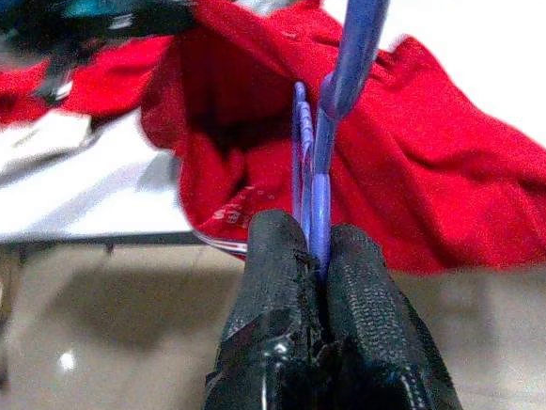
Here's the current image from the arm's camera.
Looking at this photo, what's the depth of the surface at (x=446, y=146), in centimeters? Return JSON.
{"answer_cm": 23.3}
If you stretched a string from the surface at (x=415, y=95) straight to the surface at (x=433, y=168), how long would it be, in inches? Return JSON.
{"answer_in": 3.7}
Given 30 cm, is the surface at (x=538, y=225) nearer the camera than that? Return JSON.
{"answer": true}
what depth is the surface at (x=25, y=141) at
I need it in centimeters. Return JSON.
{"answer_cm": 53.0}
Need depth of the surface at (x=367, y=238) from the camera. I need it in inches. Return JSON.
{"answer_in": 3.3}
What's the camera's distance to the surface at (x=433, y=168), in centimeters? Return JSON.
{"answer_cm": 23.2}
